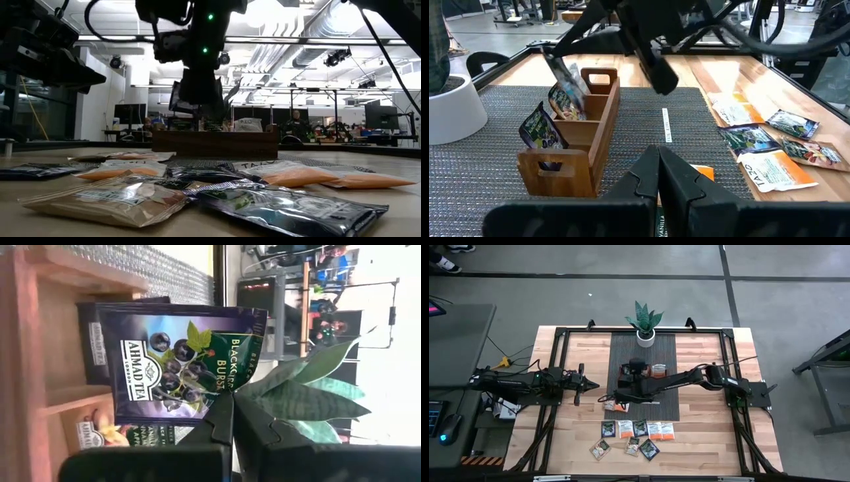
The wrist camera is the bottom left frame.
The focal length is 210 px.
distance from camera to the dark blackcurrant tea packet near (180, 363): 104 mm
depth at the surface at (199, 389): 110 mm
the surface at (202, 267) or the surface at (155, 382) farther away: the surface at (202, 267)
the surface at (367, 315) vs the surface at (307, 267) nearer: the surface at (307, 267)
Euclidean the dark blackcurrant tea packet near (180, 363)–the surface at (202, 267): 288 mm
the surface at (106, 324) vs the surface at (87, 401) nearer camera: the surface at (106, 324)
